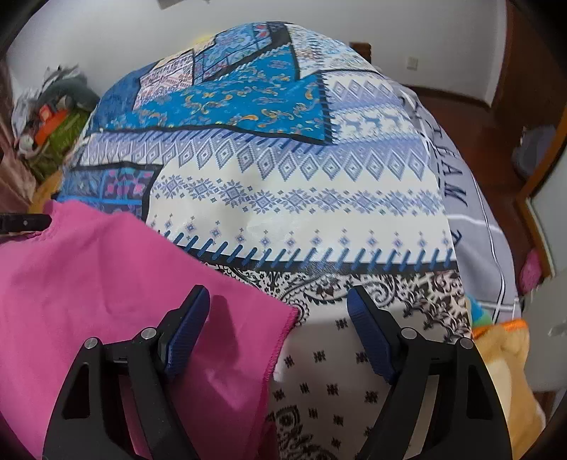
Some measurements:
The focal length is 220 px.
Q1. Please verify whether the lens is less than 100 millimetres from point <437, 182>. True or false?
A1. false

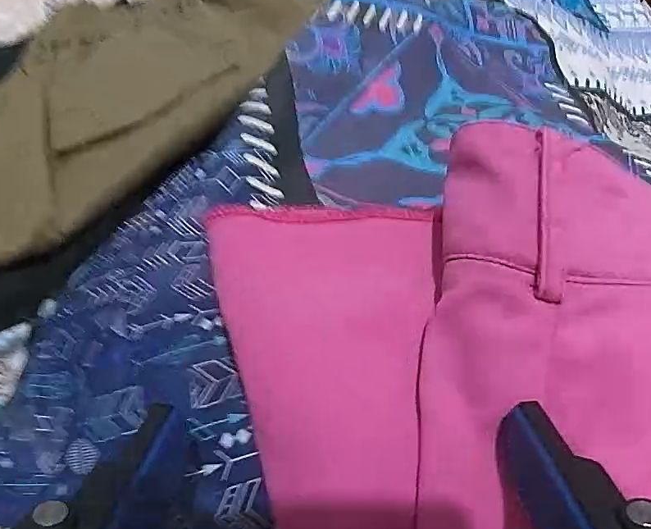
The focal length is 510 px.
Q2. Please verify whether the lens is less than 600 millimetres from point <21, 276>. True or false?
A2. true

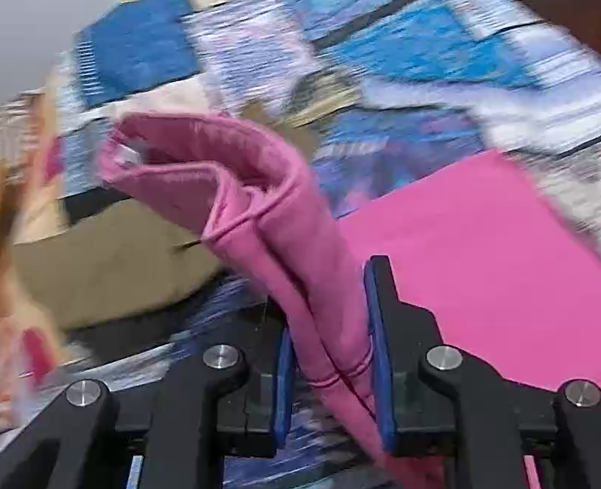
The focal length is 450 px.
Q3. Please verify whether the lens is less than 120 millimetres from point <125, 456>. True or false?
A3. true

